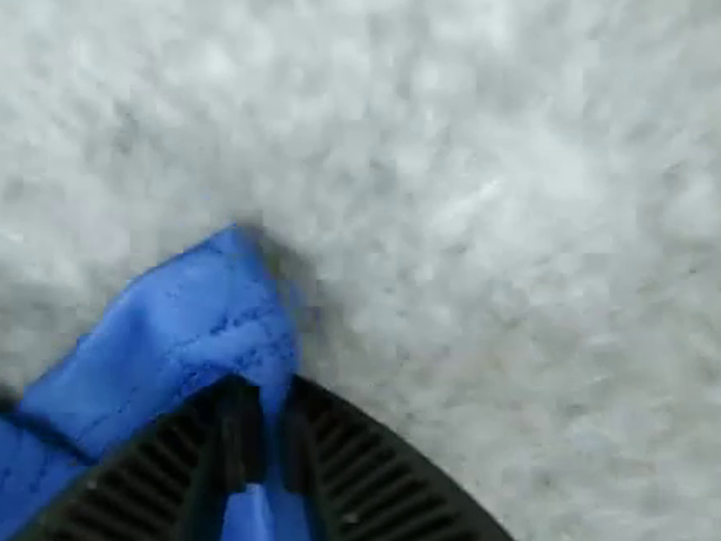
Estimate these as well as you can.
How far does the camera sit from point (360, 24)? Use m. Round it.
0.10
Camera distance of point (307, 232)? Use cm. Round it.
12
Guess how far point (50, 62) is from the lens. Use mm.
106
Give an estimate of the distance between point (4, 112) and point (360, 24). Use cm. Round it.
5
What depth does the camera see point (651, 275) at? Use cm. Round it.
13
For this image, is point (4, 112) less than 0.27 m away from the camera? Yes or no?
yes
